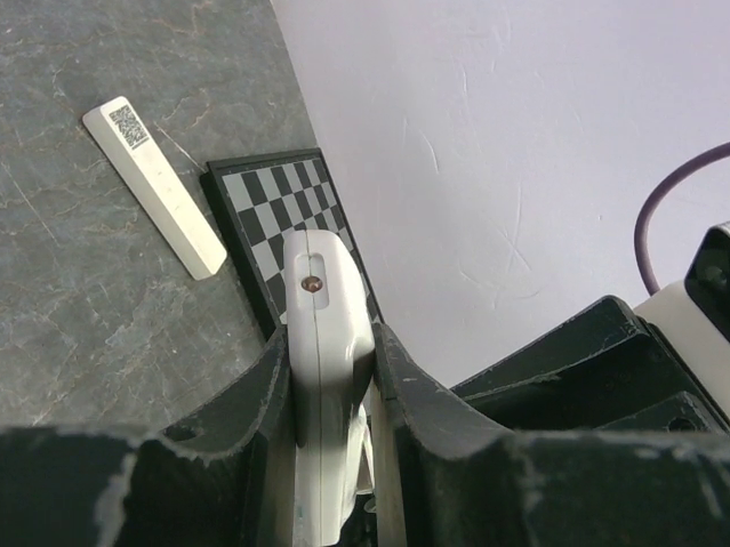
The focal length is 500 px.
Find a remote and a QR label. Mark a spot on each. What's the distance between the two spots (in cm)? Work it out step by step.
Remote: pixel (320, 298), depth ~ 11.7 cm
QR label: pixel (128, 127), depth ~ 35.7 cm
Difference across the image ~ 18.8 cm
Depth difference = 35.7 - 11.7 = 24.0 cm
Straight-line distance = sqrt(difference across the image**2 + depth difference**2) = sqrt(18.8**2 + 24.0**2) = 30.5 cm
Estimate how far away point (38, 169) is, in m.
0.302
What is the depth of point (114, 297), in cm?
32.9
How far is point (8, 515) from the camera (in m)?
0.031
